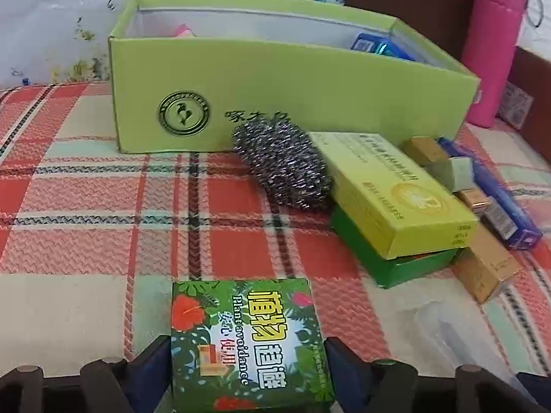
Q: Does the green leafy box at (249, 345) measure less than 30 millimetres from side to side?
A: No.
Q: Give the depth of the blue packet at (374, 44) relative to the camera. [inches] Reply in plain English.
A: In this image, the depth of the blue packet at (374, 44) is roughly 12.4 inches.
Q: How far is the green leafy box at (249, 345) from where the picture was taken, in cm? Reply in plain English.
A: The camera is separated from the green leafy box at (249, 345) by 13.8 centimetres.
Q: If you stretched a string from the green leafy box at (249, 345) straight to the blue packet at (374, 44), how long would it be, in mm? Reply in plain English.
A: The vector from the green leafy box at (249, 345) to the blue packet at (374, 44) has a length of 309 millimetres.
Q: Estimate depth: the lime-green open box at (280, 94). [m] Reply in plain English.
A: In camera coordinates, the lime-green open box at (280, 94) has a depth of 0.249 metres.
